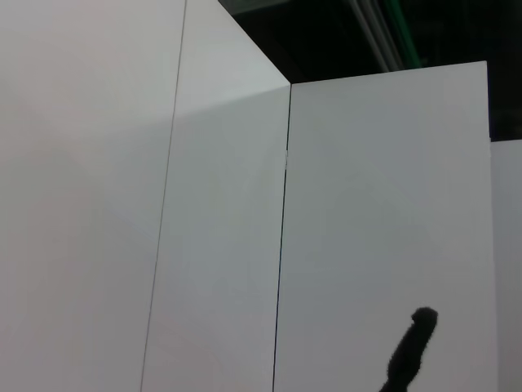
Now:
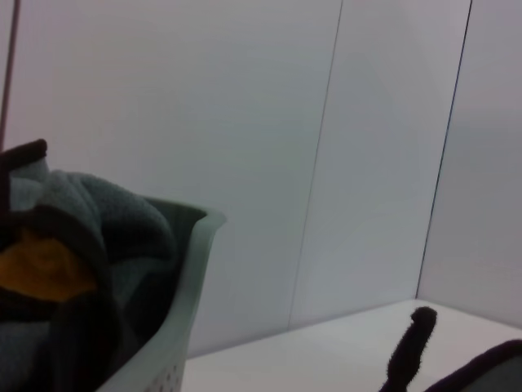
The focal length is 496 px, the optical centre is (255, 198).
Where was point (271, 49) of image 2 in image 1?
out of view
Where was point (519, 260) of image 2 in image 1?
out of view
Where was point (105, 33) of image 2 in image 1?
out of view
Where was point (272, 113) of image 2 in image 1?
out of view
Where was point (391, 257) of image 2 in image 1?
out of view
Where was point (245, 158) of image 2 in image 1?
out of view
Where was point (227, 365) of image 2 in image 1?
out of view
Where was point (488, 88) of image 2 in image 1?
[302, 373]
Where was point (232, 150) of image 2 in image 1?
out of view
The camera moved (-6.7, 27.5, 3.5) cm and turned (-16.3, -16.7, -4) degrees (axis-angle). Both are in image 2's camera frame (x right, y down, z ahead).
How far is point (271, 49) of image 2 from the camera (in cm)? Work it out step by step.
Match in image 1: out of view, so can't triangulate
Estimated depth ≈ 58.0 cm
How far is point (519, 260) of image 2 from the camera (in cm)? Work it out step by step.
Match in image 1: out of view, so can't triangulate
Estimated depth ≈ 85.5 cm
